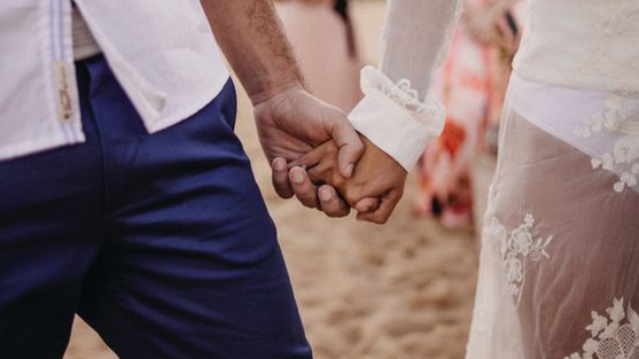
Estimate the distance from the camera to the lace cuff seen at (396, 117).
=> Depth: 1.33 meters.
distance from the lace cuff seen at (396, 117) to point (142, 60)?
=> Approximately 0.34 meters.
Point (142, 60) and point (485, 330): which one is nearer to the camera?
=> That's point (142, 60).
